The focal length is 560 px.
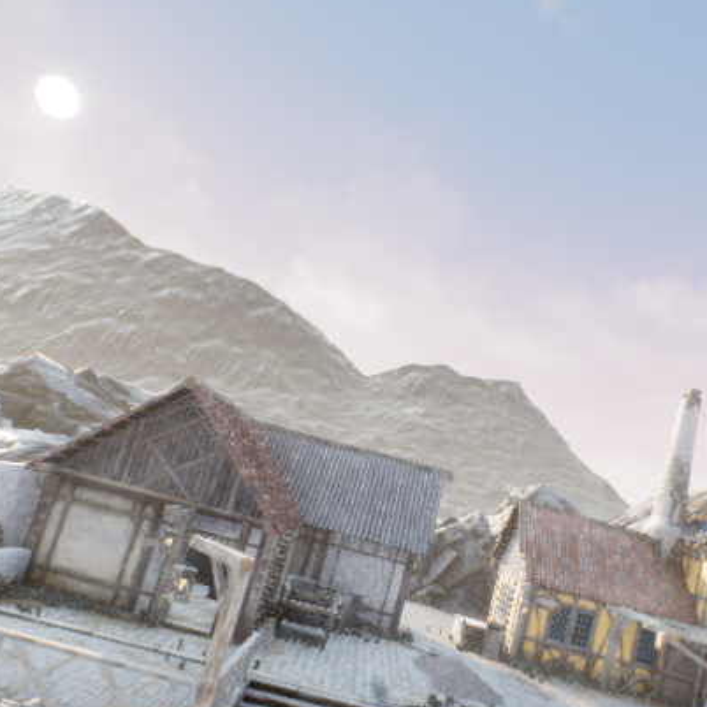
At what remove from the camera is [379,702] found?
11434mm

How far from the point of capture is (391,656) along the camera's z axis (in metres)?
15.5

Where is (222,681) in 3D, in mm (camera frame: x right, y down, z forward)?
(-1989, 5043, 8202)

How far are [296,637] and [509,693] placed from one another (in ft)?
20.5

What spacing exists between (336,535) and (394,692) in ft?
22.9

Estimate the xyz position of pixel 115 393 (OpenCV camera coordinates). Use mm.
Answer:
(-13823, 2705, 34757)

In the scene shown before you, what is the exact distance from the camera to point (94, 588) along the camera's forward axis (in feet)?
45.6

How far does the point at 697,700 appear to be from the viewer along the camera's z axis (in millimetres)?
16616

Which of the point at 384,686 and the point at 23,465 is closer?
the point at 384,686

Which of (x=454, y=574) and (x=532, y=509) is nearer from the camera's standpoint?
(x=532, y=509)

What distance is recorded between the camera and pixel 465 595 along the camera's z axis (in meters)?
26.4

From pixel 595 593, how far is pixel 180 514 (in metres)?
14.3

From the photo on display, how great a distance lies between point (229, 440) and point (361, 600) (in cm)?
819

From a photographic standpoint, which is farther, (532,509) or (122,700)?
(532,509)

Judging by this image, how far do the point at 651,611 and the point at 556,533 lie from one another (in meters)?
4.21

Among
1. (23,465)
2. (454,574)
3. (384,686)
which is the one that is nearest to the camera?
(384,686)

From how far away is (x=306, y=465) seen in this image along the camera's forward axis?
805 inches

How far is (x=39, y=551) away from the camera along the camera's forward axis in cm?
1416

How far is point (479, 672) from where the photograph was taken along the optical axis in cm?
1594

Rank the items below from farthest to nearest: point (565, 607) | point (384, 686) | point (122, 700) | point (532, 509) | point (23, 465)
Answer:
1. point (532, 509)
2. point (565, 607)
3. point (23, 465)
4. point (384, 686)
5. point (122, 700)

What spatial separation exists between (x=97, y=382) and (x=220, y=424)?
23.6 meters

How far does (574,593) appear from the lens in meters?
18.1

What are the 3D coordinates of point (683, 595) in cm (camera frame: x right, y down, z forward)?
(1231, 906, 1879)
